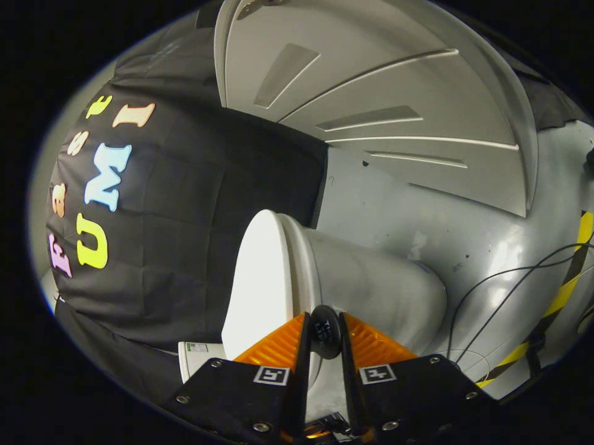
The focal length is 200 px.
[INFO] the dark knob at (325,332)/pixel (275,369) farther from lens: dark knob at (325,332)
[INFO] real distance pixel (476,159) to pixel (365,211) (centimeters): 55.4
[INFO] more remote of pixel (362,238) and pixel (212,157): pixel (212,157)
